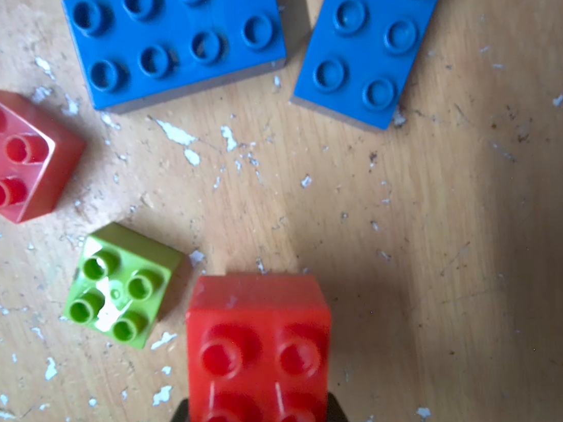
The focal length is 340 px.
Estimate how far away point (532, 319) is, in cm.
13.8
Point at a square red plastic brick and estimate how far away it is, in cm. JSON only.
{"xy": [9, 157], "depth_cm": 10.9}
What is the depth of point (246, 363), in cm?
7.6
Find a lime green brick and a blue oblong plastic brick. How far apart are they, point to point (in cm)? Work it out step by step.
Lime green brick: pixel (128, 266), depth ≈ 12.0 cm
Blue oblong plastic brick: pixel (176, 31), depth ≈ 10.4 cm
Gap in the image plane ≈ 7.1 cm
Depth gap = 12.0 - 10.4 = 1.6 cm
Distance = sqrt(gap in the image plane^2 + depth gap^2) = sqrt(7.1^2 + 1.6^2) = 7.3 cm
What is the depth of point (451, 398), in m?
0.146
